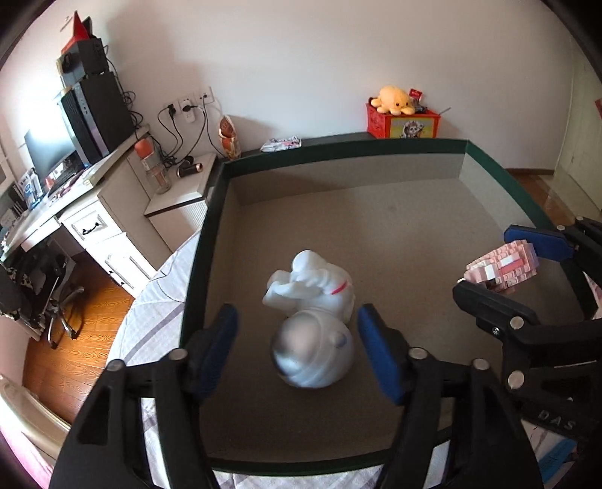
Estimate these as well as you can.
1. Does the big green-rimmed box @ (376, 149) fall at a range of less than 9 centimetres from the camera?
Nope.
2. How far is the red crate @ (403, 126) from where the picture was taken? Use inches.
~34.4 inches.
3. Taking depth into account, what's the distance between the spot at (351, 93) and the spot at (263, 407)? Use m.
~1.218 metres.
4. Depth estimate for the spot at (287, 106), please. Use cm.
~96.1 centimetres.
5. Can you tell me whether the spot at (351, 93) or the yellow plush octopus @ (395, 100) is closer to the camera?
The yellow plush octopus @ (395, 100).
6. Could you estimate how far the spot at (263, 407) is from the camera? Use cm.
~11.3 centimetres.
